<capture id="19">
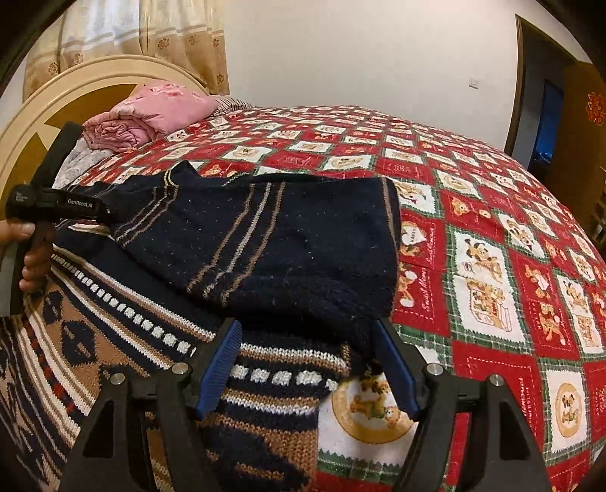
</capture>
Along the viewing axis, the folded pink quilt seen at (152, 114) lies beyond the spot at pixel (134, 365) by 488 mm.
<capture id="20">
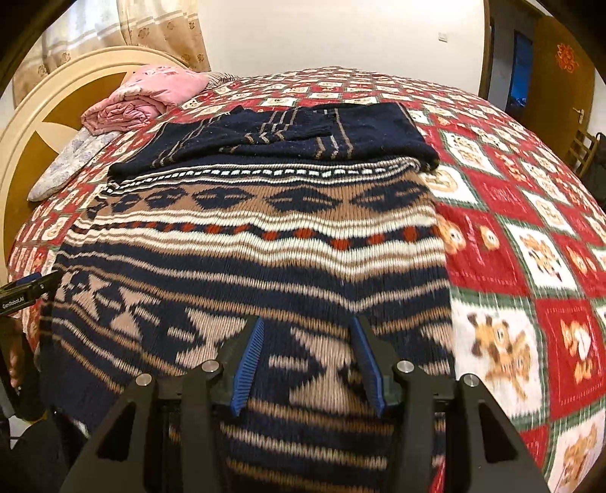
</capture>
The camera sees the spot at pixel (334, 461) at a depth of 82 mm.
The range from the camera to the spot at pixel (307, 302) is 138 mm.
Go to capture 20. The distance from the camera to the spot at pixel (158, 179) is 261 mm.
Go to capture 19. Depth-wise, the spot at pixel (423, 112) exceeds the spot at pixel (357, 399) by 1359 mm.
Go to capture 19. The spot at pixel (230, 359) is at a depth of 93 mm.
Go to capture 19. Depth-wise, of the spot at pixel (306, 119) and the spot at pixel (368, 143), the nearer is the spot at pixel (368, 143).
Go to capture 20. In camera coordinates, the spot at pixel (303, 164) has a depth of 251 mm.
